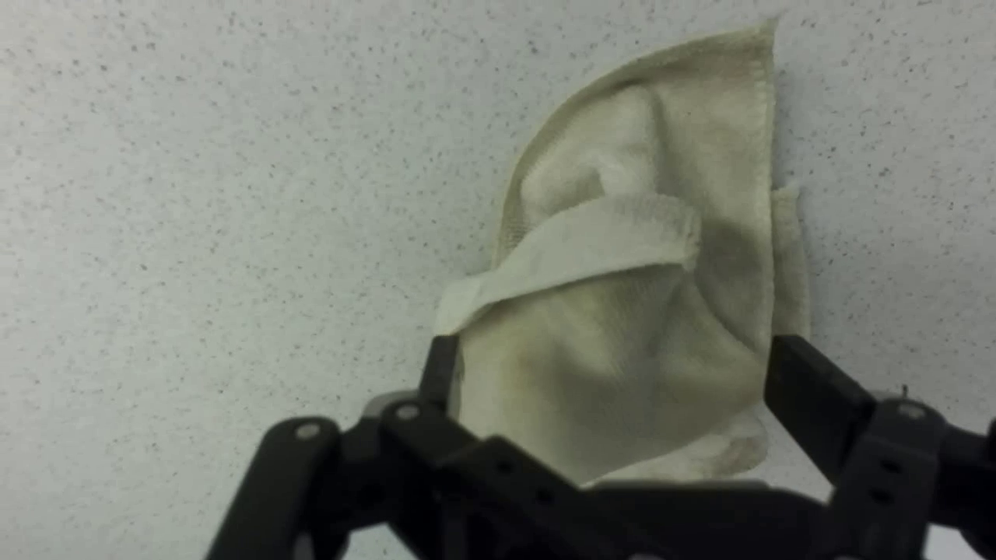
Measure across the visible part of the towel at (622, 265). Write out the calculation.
Actual span ≈ 14.4 cm
Endpoints: (444, 290), (801, 241)
Span in pixels = √((801 - 444)² + (290 - 241)²) = 360 px
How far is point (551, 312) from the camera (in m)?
0.189
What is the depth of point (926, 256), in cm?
24.2
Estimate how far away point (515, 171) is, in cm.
22.2
